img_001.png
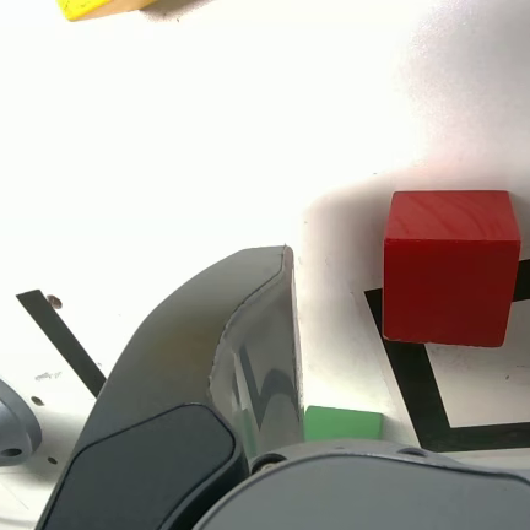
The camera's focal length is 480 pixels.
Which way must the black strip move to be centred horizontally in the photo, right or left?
Right
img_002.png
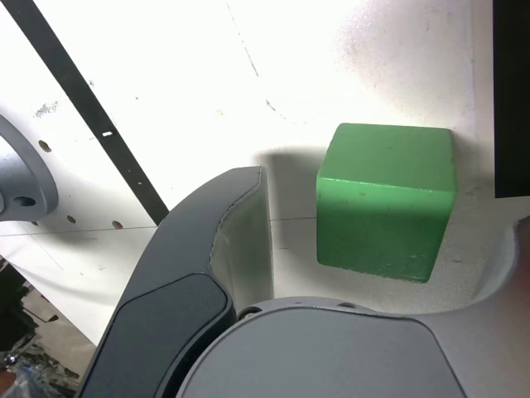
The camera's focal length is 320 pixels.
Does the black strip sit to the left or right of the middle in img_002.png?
Right
